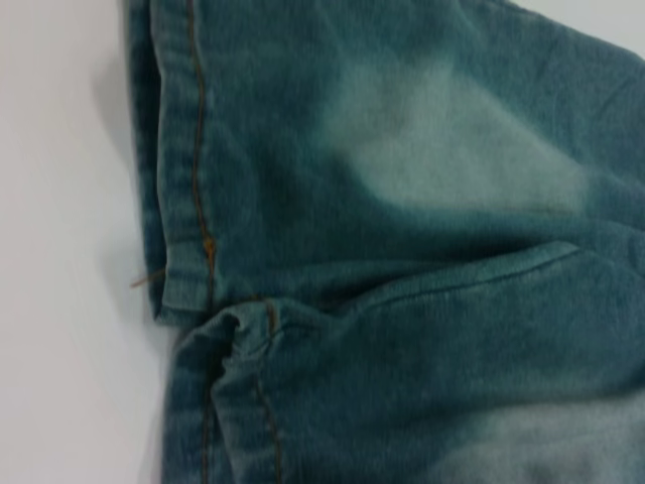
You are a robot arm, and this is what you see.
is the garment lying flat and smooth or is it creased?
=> Creased, with a few folds.
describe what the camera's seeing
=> Blue-green denim, likely a pair of jeans or shorts, lies on a plain white surface with its two hemmed ends toward the left. The hems have orange-brown stitching, and there are faded lighter patches on the fabric. The cloth is creased where the two legs meet.
Which is more close to camera, the spot at (91, 328) or the spot at (457, 253)? Answer in a sentence.
=> In the depth comparison of the spot at (91, 328) and the spot at (457, 253), the closer one is the spot at (91, 328).
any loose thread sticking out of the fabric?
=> Yes, at the left edge.
